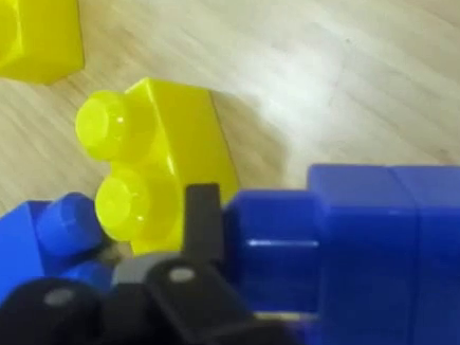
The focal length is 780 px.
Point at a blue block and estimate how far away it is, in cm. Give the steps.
Location: (368, 207)
Edges: (322, 280), (416, 278)
Size in the image = sqrt((416 - 322)**2 + (280 - 278)**2) = 94 px
Actual size ~ 1.8 cm
Depth = focal length * actual size / size in the image = 780 * 1.8 / 94 = 14.9 cm
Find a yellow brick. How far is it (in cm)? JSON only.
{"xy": [147, 128], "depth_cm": 29.7}
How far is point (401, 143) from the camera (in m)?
0.27
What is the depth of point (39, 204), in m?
0.35
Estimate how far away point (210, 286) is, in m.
0.12
